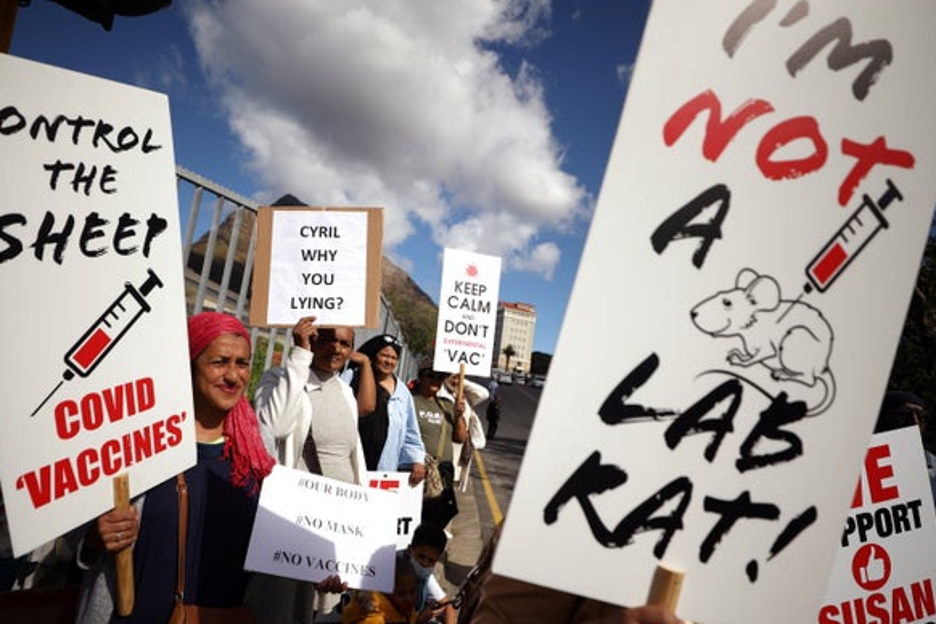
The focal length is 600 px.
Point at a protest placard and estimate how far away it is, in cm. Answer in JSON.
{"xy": [69, 279], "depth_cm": 100.5}
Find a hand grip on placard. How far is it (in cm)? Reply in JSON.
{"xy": [124, 555], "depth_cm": 109.1}
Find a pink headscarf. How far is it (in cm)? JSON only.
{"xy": [242, 410], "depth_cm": 140.8}
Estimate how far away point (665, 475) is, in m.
0.770
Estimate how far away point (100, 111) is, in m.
1.048
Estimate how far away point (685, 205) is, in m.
0.760
